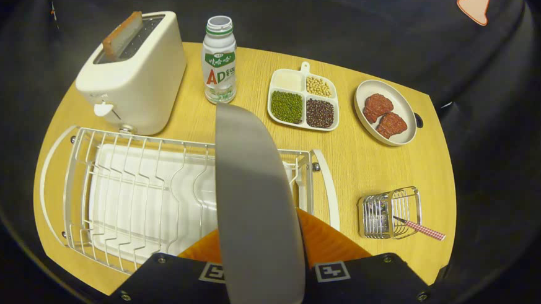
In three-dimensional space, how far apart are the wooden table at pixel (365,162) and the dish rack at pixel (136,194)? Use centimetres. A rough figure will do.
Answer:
45 centimetres or so.
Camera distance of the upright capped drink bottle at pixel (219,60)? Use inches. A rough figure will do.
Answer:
The depth is 10 inches.
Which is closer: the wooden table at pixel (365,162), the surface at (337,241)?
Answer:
Looks like the surface at (337,241).
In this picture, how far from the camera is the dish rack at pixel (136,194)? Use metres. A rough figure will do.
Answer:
The camera is 0.29 metres from the dish rack at pixel (136,194).
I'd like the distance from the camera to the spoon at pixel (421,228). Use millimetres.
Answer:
It's roughly 246 millimetres from the lens.
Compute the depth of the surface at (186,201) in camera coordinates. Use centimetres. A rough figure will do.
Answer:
It's about 31 centimetres away.
